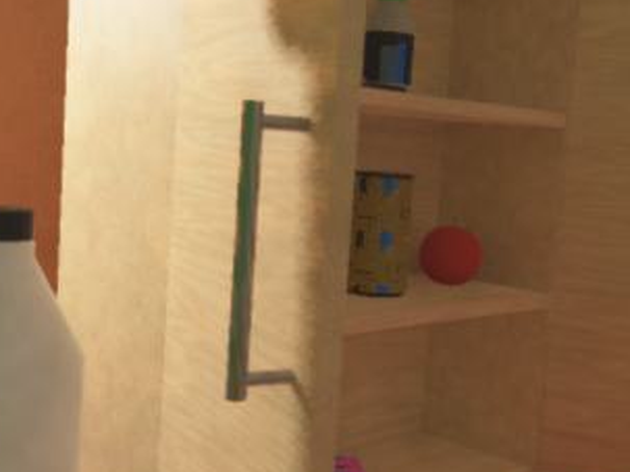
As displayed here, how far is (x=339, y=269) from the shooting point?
0.485 m

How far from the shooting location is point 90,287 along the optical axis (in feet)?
2.591

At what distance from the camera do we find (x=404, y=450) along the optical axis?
1.106m

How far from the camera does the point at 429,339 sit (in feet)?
3.830

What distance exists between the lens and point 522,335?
1.068m

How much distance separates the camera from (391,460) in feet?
3.504

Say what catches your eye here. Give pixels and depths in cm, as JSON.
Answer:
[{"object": "can", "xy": [381, 233], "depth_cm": 94.0}]

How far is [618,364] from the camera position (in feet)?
3.333
